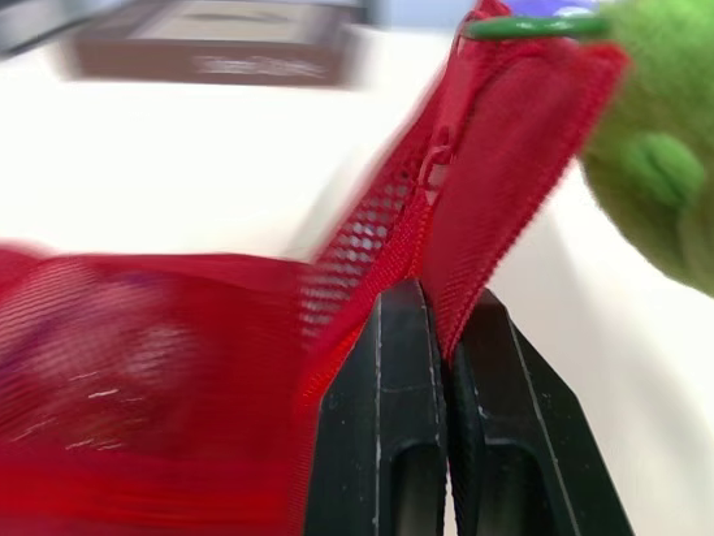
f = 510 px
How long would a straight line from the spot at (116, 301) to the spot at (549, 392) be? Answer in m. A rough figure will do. 0.22 metres.
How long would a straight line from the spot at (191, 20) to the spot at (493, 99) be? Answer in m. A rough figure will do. 0.56 metres.
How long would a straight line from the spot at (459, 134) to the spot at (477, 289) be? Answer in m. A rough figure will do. 0.03 metres.
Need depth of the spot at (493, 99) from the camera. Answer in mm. 79 millimetres.
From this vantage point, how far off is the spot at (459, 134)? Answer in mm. 90 millimetres.
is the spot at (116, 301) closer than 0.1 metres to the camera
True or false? False.
